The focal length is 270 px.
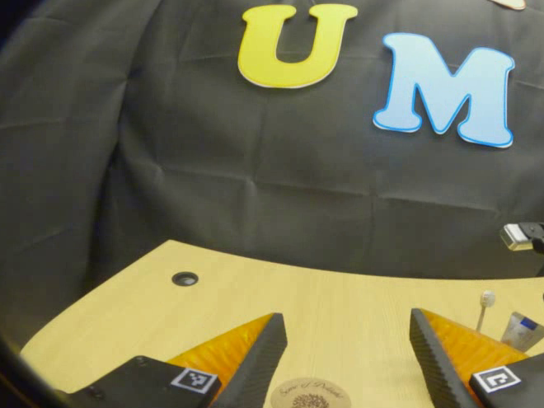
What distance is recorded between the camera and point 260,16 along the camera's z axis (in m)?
0.670

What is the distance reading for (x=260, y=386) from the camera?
3.79 inches

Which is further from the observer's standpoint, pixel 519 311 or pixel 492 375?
pixel 519 311

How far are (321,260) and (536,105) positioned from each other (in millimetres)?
855

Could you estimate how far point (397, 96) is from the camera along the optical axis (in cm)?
59.9

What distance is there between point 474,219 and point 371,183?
32.2cm

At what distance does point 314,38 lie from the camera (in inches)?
25.46

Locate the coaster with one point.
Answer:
(311, 402)

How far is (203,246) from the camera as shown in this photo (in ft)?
2.763

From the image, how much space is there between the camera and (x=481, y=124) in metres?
0.512

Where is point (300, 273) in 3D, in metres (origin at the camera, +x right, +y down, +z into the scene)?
(0.062, 0.191, 0.624)

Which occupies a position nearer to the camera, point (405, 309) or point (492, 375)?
point (492, 375)

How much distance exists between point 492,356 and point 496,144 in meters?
0.721

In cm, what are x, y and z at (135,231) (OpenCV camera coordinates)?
(-54.7, 12.0, 93.6)

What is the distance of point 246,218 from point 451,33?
0.895 meters

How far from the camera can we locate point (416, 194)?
61.9cm

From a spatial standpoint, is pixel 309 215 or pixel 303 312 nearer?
pixel 303 312

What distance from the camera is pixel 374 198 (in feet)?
2.170
